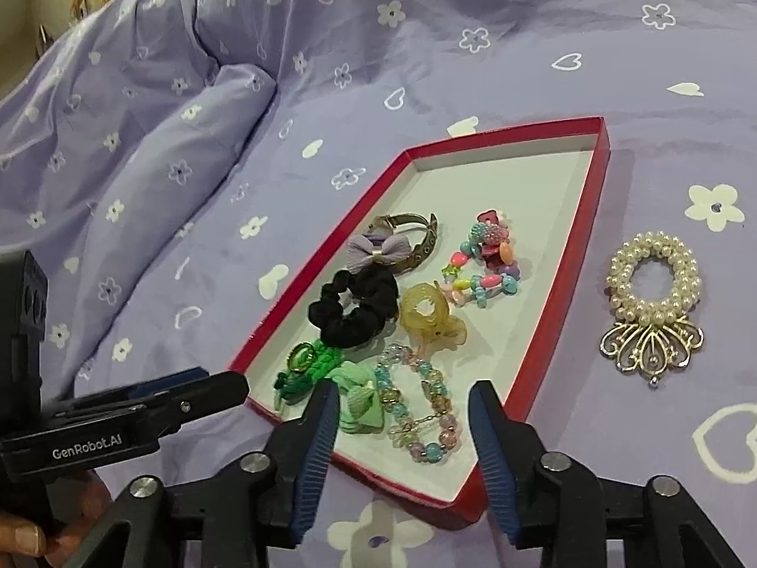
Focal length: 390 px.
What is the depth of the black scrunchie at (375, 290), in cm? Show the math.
Actual span ≈ 6.8 cm
Edges: (319, 339), (391, 270)
Span in pixels = √((391 - 319)² + (339 - 270)²) = 100 px
Distance = focal length · actual span / span in pixels = 390 · 6.8 / 100 = 26.5 cm
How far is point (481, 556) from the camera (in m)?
0.118
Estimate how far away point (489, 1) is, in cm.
39.6
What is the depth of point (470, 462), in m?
0.161
